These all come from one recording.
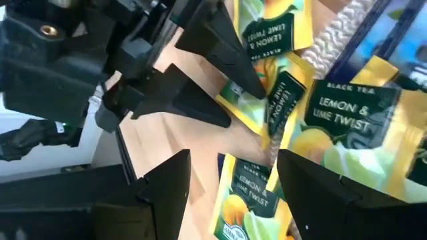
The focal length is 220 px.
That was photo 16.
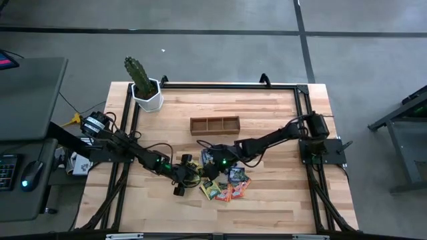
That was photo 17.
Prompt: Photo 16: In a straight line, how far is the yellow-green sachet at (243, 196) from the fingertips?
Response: around 0.075 meters

